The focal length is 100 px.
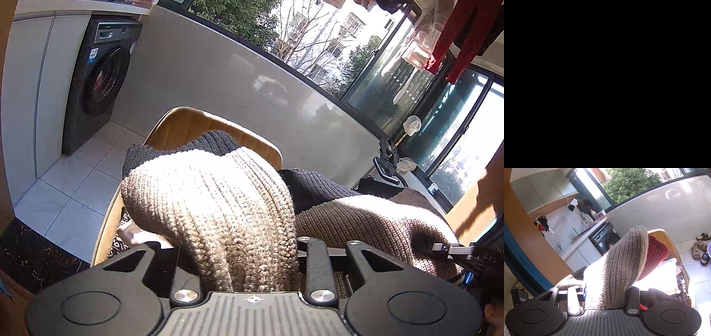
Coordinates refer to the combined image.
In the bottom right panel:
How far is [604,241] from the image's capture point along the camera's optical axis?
171.1cm

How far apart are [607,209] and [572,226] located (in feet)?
2.579

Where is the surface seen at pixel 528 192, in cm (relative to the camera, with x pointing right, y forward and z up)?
(-125.6, 100.6, 100.6)

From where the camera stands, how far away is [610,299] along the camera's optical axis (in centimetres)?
7.2

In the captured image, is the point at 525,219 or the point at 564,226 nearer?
the point at 525,219

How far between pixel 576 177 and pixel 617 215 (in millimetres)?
1277

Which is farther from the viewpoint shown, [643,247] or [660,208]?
[660,208]

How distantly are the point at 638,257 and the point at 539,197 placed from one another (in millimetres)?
1803

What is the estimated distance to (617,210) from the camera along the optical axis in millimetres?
1686

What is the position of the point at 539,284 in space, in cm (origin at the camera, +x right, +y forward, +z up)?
(-60.3, 70.4, -28.8)

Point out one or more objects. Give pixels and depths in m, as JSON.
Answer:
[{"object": "worktop", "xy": [588, 233], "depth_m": 1.545}]

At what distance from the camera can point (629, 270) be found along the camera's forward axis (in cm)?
8.0

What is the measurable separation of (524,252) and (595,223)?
4.670ft

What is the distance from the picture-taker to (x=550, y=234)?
1547 millimetres

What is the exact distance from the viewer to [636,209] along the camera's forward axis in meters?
1.509

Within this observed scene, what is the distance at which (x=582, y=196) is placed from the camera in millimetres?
1898

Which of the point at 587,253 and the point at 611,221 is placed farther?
the point at 611,221

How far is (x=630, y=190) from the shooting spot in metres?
1.427
